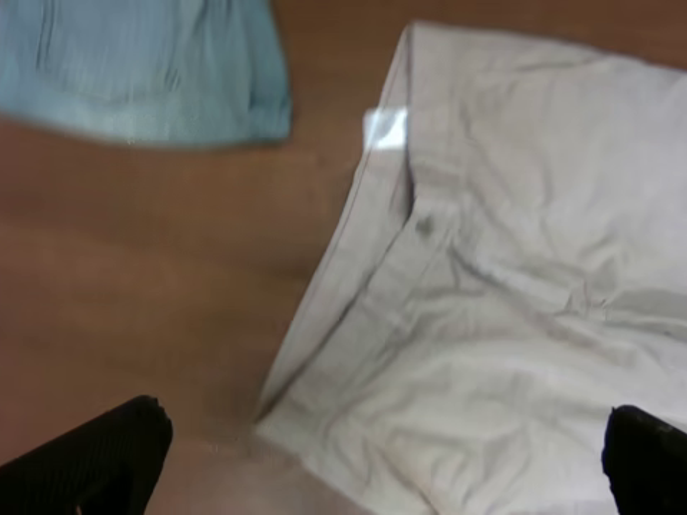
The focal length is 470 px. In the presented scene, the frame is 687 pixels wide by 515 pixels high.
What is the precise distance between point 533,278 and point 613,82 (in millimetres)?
213

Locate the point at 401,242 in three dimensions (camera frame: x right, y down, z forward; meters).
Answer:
(0.056, -0.014, 0.439)

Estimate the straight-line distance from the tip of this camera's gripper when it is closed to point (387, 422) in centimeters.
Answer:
34.4

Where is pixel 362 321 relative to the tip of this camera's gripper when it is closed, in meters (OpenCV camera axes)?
(0.011, 0.026, 0.343)

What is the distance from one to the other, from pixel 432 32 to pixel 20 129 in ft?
1.322

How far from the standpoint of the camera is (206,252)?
1.471 ft

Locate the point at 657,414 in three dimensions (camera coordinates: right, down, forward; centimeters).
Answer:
(30.3, 15.2, 41.9)

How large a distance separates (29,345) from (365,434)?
0.320 meters

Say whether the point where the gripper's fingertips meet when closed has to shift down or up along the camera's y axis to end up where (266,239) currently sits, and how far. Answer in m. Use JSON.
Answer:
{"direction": "up", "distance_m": 0.051}

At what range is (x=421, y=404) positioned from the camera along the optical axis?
0.425 m

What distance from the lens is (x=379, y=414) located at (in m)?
0.422

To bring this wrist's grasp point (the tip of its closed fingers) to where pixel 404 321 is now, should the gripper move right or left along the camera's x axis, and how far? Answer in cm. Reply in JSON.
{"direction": "right", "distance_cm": 5.0}

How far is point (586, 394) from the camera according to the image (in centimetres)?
42.3

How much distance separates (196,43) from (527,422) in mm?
456

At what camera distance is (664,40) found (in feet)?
1.429

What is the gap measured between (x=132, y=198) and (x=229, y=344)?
16.5cm

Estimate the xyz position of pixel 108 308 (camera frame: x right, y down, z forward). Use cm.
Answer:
(-21.7, 4.7, 45.0)

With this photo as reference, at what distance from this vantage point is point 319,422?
427mm

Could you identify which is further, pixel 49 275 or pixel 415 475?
pixel 49 275

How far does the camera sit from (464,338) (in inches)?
17.00

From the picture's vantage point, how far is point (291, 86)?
45.3cm

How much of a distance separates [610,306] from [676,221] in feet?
0.357

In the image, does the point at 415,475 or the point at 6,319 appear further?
the point at 6,319

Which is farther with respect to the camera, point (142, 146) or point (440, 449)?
point (142, 146)

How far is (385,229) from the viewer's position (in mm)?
441
